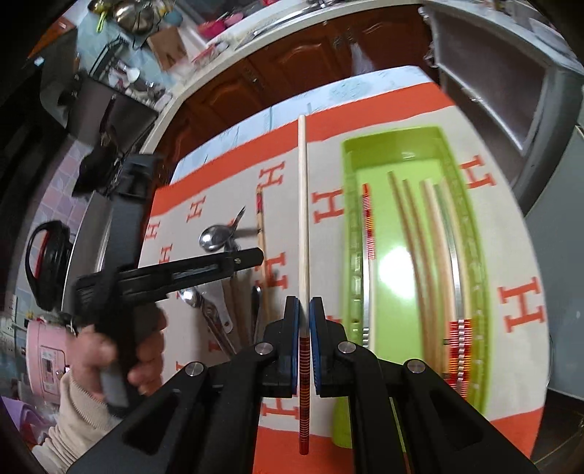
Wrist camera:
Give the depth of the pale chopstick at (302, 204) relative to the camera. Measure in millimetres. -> Approx. 138 millimetres
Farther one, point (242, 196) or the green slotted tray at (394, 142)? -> Point (242, 196)
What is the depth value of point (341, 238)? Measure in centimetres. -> Approx. 23.8 centimetres
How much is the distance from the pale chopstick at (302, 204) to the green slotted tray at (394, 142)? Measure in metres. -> Approx. 0.157 metres
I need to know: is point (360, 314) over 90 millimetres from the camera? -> Yes
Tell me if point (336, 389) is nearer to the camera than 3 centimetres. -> No
